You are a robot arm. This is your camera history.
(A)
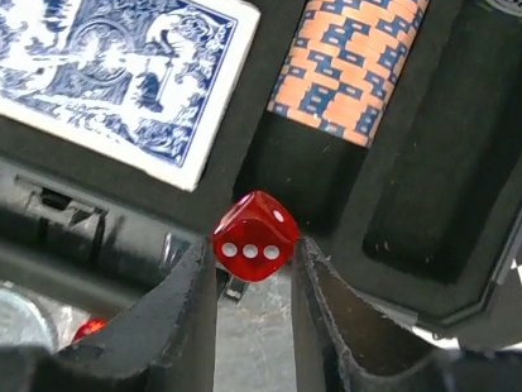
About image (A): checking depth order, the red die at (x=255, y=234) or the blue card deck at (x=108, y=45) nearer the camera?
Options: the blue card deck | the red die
the red die
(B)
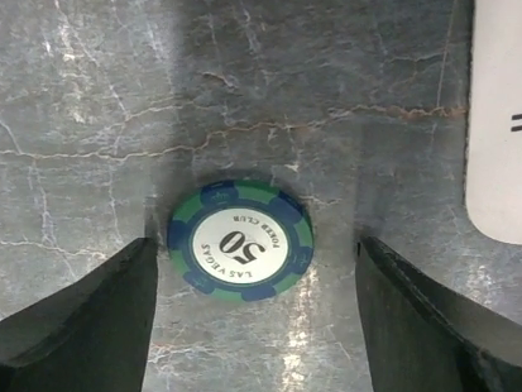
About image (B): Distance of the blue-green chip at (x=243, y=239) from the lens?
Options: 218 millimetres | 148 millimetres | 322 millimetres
148 millimetres
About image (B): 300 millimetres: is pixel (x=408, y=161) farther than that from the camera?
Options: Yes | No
No
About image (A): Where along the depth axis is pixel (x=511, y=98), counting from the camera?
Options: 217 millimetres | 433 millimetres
217 millimetres
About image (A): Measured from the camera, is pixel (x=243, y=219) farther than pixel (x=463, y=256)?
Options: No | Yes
No
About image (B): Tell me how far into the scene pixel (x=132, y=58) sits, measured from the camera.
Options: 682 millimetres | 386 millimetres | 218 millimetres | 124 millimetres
124 millimetres
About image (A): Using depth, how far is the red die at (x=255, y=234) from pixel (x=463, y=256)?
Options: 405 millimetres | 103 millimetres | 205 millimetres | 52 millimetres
103 millimetres
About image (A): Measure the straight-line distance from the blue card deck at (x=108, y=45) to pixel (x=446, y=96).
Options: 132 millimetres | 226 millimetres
132 millimetres
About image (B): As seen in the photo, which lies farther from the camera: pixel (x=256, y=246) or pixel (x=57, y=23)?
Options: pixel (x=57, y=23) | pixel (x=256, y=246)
pixel (x=256, y=246)
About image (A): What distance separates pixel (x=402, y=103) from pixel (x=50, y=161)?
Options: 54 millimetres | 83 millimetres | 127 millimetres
127 millimetres
